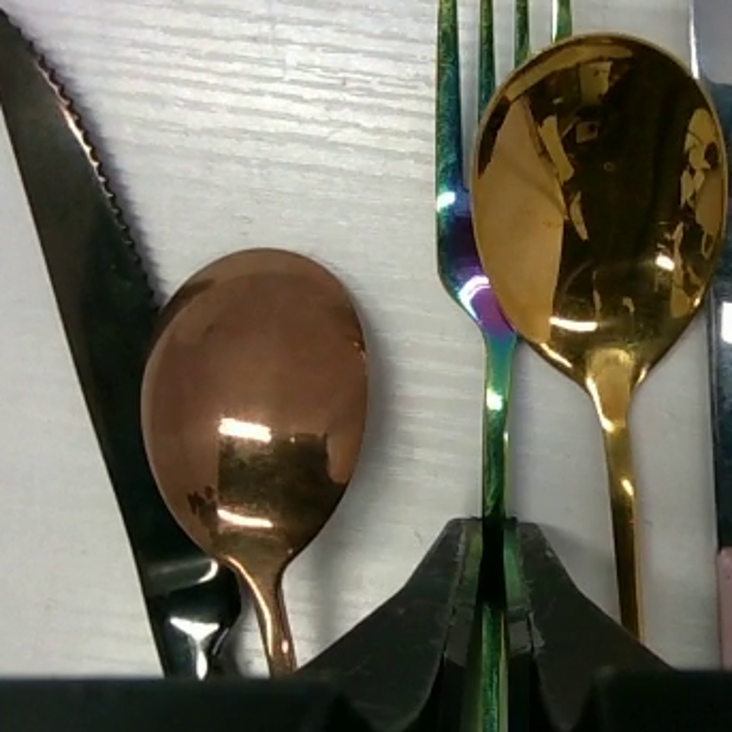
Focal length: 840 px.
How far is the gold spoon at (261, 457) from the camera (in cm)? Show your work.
True span: about 3.7 cm
Edge pixels: (143, 425), (347, 481)
Span in the image = sqrt((347 - 143)^2 + (481 - 425)^2) = 212 px
Distance from the camera = focal length * true span / span in the image = 840 * 3.7 / 212 = 14.7 cm
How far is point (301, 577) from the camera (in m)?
0.16
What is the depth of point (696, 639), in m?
0.15
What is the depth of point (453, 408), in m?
0.15
